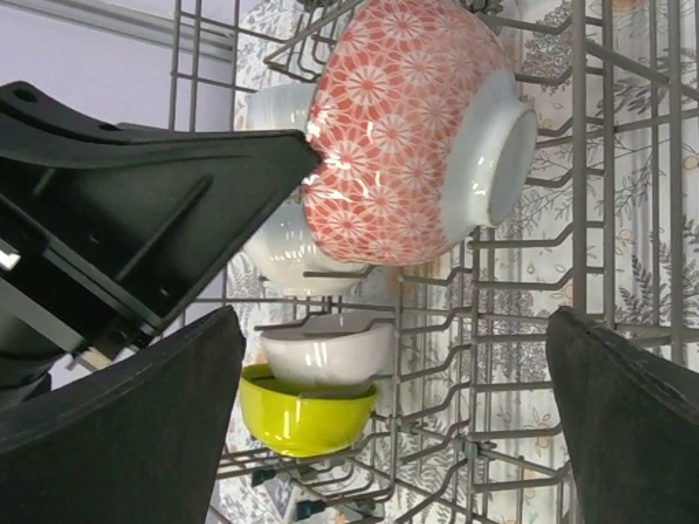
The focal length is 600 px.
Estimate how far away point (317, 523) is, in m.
0.607
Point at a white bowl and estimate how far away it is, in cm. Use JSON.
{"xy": [324, 355], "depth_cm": 42.9}
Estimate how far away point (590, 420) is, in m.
0.116
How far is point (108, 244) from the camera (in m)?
0.206
